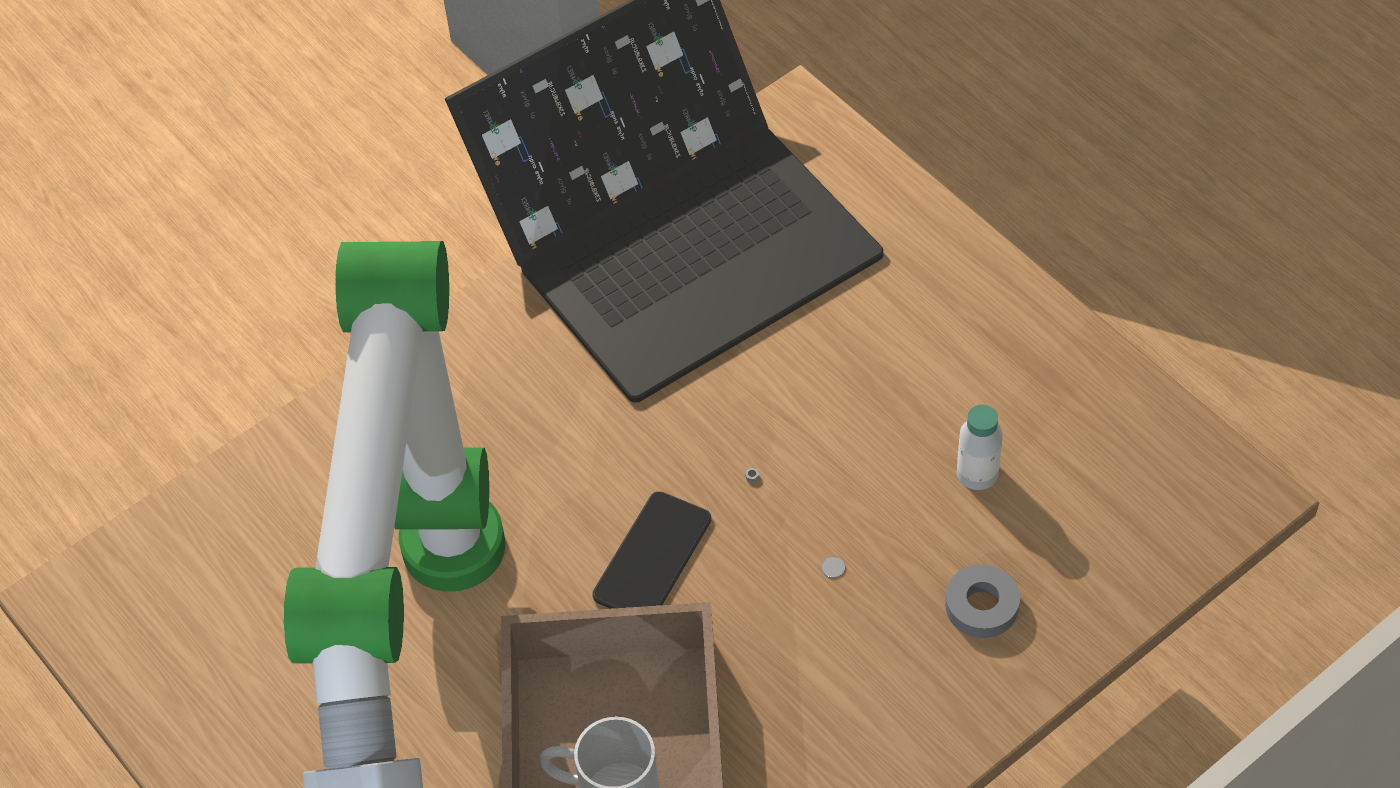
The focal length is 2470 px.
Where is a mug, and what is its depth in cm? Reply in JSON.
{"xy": [608, 756], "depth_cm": 231.7}
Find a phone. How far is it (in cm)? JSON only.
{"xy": [652, 553], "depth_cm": 246.0}
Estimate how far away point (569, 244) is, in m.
2.684
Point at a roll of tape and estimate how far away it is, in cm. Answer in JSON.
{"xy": [982, 618], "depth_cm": 239.1}
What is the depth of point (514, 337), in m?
2.630
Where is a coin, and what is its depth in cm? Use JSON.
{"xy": [833, 567], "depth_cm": 245.0}
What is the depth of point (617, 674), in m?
2.390
